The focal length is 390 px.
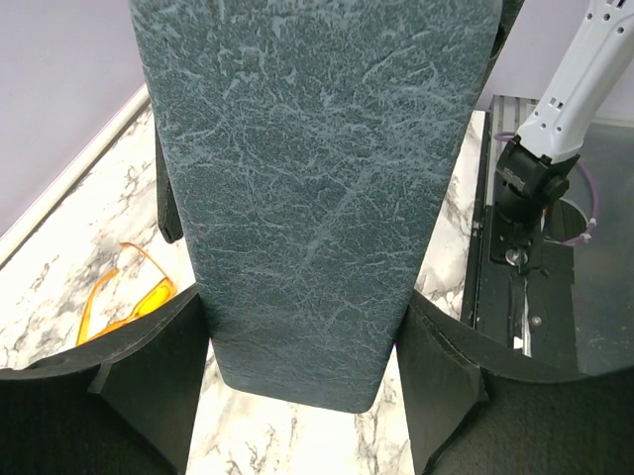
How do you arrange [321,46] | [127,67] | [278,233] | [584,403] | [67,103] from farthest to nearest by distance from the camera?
1. [127,67]
2. [67,103]
3. [278,233]
4. [321,46]
5. [584,403]

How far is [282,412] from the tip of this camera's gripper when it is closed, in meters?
0.37

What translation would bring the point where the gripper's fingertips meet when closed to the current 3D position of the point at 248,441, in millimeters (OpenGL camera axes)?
(-78, -215, -302)

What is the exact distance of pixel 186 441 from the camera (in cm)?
11.9

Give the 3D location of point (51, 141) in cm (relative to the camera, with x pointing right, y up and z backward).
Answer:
(-48.4, 18.2, -69.0)

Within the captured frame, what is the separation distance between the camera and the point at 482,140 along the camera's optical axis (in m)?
0.72

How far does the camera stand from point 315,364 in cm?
14.1

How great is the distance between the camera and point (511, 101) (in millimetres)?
771

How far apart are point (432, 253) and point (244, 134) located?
529 mm

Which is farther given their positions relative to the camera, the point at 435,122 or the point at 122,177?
the point at 122,177

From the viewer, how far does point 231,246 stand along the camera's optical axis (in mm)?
113

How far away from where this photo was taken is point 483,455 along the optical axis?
6.9 centimetres

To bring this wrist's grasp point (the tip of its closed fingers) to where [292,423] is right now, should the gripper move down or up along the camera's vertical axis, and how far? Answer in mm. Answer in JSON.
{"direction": "down", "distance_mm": 196}

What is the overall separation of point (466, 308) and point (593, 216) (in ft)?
0.89

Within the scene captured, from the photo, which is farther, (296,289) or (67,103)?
(67,103)

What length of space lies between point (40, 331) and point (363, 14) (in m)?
0.65

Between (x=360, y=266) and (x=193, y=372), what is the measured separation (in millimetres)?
64

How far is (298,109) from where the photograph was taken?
3.38 inches

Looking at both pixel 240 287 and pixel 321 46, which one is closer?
pixel 321 46

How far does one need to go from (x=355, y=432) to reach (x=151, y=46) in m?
0.46

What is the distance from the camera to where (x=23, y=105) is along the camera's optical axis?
0.63 metres

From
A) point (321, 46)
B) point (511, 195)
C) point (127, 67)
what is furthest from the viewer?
point (127, 67)

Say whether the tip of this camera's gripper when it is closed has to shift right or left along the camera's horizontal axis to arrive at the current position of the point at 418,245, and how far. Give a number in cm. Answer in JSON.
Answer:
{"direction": "right", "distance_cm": 3.3}

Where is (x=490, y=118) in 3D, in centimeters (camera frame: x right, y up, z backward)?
(33.7, 24.5, -76.2)

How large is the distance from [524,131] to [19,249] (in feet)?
2.59

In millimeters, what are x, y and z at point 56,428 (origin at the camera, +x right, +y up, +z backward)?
(-42, -30, -61)

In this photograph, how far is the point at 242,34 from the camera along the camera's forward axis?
0.08 m
